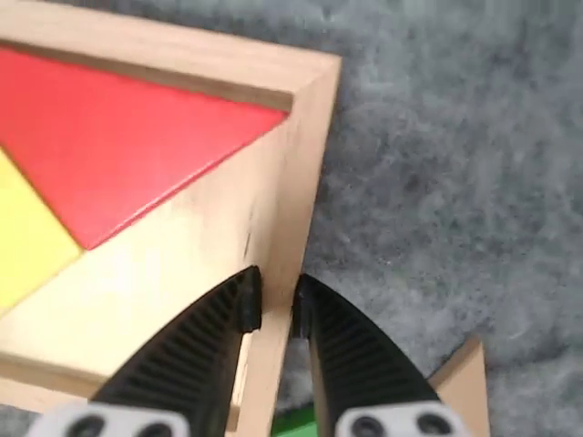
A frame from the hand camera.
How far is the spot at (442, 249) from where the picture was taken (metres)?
0.130 m from the camera.
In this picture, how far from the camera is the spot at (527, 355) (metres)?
Close to 0.139 m.
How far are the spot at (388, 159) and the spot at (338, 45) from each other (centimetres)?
About 3.5 cm.
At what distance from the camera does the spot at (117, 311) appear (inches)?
Estimated at 5.3 in.
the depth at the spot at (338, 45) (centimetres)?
Around 11.4 cm.
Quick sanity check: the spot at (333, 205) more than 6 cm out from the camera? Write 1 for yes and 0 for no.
1
